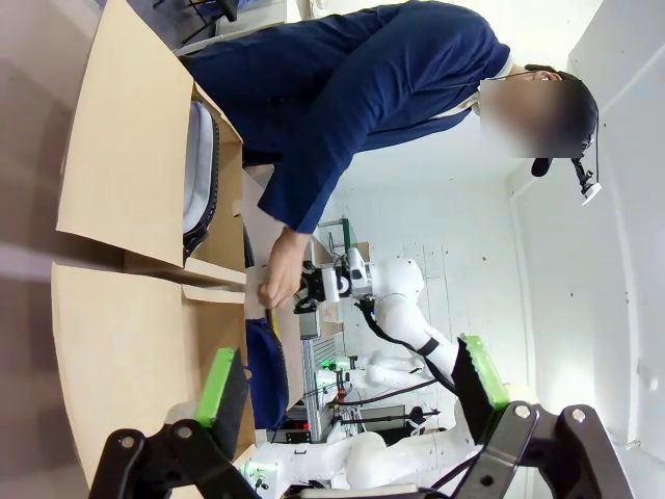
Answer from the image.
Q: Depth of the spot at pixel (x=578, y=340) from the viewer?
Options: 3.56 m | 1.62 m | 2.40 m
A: 2.40 m
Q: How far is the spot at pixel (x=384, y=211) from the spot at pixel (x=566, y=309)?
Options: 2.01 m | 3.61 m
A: 2.01 m
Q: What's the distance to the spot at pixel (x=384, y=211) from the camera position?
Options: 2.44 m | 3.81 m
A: 3.81 m
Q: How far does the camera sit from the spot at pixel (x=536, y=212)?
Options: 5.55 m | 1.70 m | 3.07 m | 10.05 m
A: 3.07 m
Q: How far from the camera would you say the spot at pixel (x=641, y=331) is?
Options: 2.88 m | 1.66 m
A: 1.66 m
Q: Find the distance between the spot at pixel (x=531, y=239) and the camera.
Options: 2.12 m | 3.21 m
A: 3.21 m
